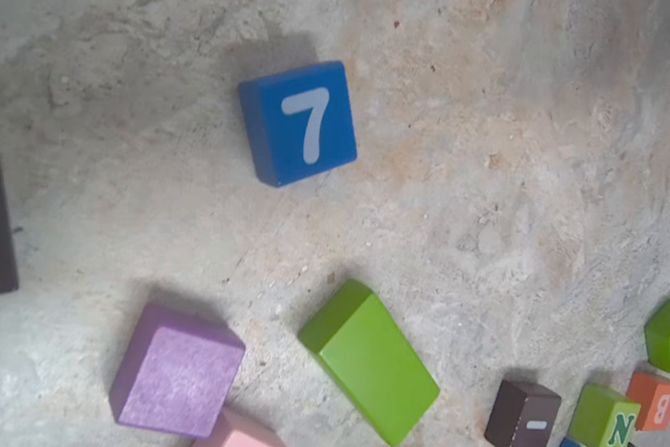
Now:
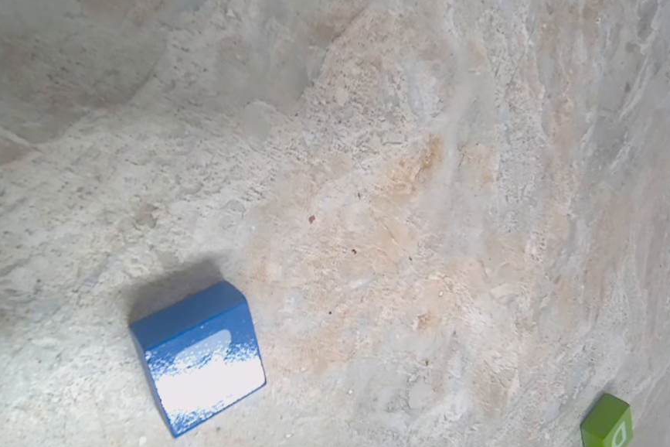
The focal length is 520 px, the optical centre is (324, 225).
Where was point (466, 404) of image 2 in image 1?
[532, 265]
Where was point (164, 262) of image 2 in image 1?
[270, 31]
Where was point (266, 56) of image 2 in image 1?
out of view
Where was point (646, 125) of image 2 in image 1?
out of view
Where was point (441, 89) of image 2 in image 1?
out of view
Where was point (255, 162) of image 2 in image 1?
out of view
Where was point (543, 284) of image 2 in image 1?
[608, 158]
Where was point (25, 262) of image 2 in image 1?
out of view
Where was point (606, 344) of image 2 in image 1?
out of view
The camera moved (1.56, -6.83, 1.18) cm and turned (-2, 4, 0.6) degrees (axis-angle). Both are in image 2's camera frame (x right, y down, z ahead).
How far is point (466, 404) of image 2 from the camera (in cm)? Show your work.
Same point in image 1: (532, 265)
Lens distortion: small, but non-square pixels can throw off triangulation
Depth ~ 23.8 cm
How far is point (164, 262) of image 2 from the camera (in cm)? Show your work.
Same point in image 1: (270, 31)
Lens distortion: small, but non-square pixels can throw off triangulation
Depth ~ 14.0 cm
